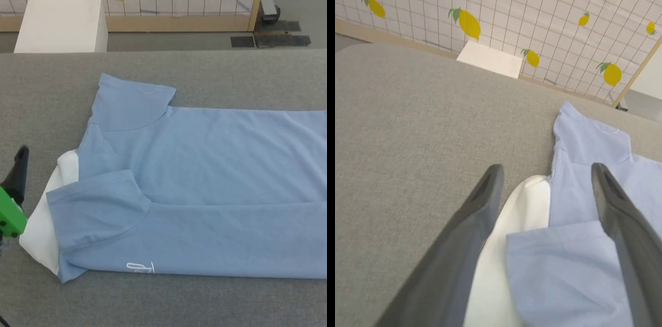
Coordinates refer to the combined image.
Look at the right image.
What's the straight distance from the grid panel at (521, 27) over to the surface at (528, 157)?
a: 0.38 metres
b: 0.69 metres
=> b
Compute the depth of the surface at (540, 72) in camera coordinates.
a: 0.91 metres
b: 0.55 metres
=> a
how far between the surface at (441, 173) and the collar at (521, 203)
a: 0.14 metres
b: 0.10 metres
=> b
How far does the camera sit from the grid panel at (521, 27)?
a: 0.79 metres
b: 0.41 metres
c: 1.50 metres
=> a
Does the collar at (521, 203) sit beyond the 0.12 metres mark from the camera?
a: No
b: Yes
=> b
